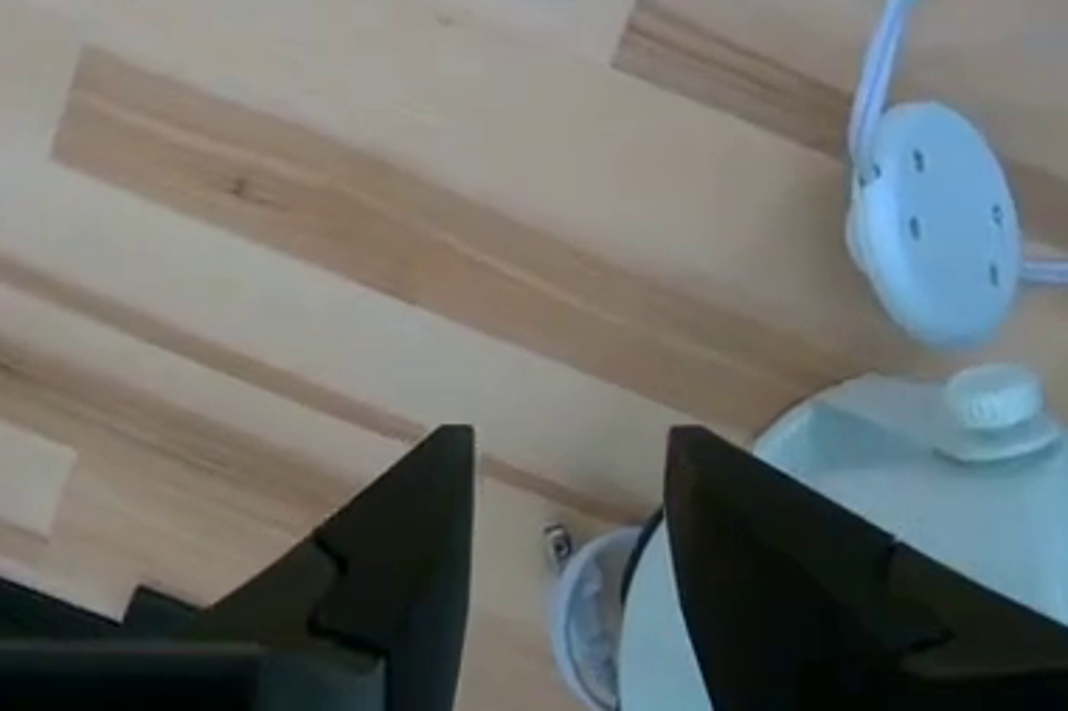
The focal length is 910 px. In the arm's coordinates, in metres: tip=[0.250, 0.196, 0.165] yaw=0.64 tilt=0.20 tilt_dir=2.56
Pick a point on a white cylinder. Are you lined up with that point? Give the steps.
White cylinder: pixel (990, 555)
Where the gripper would land: (559, 266)
Offset right in the picture ≈ 0.076 m
Offset up in the picture ≈ -0.035 m
Picture right, in the arm's axes = (cos(yaw), sin(yaw)) = (cos(0.64), sin(0.64)) = (0.802, 0.597)
Picture up, in the arm's axes = (-sin(yaw), cos(yaw)) = (-0.597, 0.802)
Move = offset right × picture right + offset up × picture up = 0.076 × (0.802, 0.597) + (-0.035) × (-0.597, 0.802) = (0.082, 0.017) m
Target = tip + move = (0.250, 0.196) + (0.082, 0.017) = (0.332, 0.213) m
Length of the move = √(0.082² + 0.017²) = 0.084 m
Lined up (within 0.02 m)? 0.084 ≥ 0.02, so no
